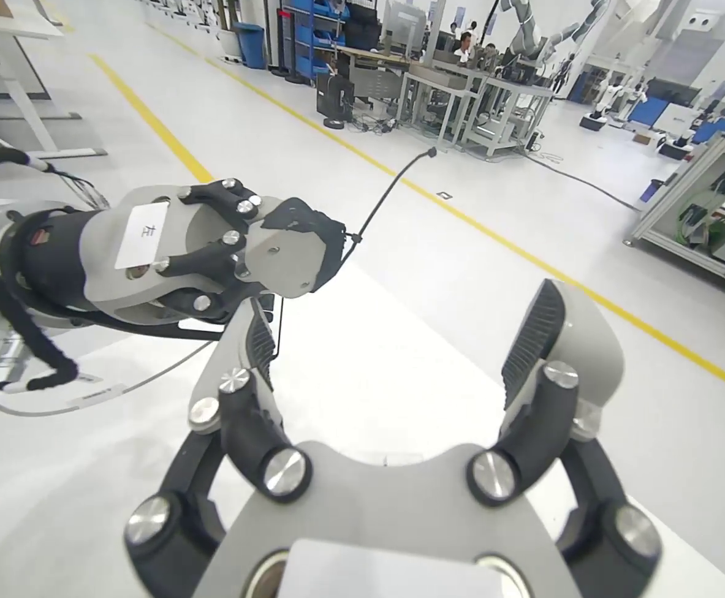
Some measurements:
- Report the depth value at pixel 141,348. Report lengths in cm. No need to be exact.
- Somewhere near 40 cm.
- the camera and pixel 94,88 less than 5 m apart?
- yes
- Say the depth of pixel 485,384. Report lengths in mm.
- Roughly 430 mm from the viewpoint.
